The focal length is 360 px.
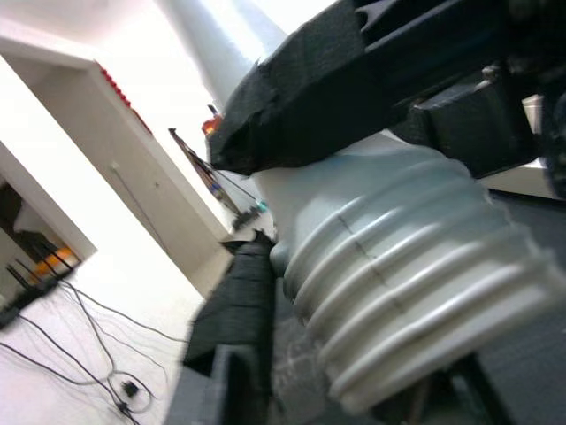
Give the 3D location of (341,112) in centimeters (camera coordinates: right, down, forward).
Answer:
(1.1, -2.0, 7.4)

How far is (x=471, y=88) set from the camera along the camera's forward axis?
122mm

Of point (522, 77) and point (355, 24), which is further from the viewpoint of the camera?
point (522, 77)

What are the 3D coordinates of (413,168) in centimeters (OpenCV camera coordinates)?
(2.8, -1.0, 7.9)

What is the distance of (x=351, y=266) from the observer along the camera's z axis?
80mm

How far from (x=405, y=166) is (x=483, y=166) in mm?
63

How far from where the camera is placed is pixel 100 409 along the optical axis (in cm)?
123.7

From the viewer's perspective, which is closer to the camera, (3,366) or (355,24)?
(355,24)

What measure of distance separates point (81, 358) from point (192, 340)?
148.2cm

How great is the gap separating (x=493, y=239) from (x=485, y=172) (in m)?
0.06

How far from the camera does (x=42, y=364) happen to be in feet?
3.77

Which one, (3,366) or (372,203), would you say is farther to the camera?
(3,366)

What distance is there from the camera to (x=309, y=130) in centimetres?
7.9

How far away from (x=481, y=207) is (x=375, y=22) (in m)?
0.04

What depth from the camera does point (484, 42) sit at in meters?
0.08

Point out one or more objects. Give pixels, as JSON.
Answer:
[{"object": "ribbed screw thread", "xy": [416, 292]}]

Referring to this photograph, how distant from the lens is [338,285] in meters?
0.08

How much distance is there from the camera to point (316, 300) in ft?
0.27
